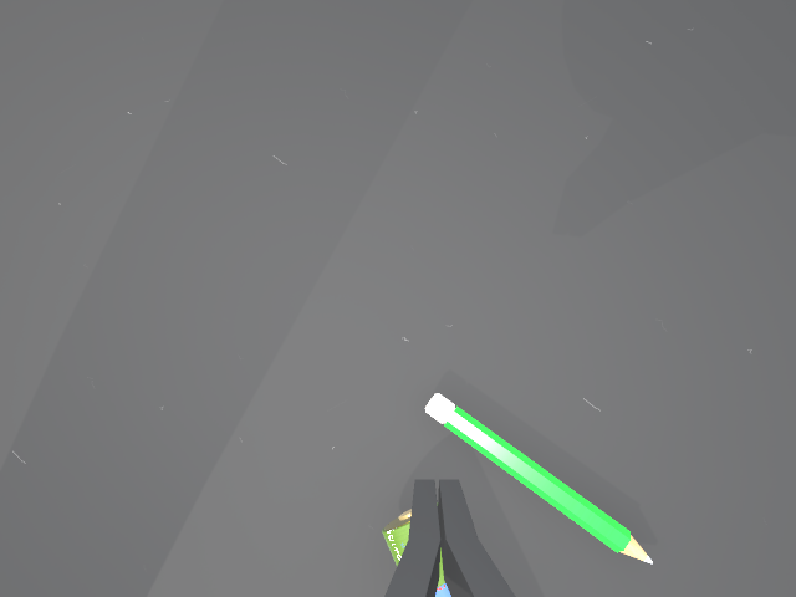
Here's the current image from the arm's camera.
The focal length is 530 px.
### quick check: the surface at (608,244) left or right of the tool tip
right

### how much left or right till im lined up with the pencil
0.038m right

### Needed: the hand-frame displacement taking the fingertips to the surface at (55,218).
0.151m left / 0.038m up / 0.120m forward

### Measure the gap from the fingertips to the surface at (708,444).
around 0.114m

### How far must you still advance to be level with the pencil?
around 0.043m

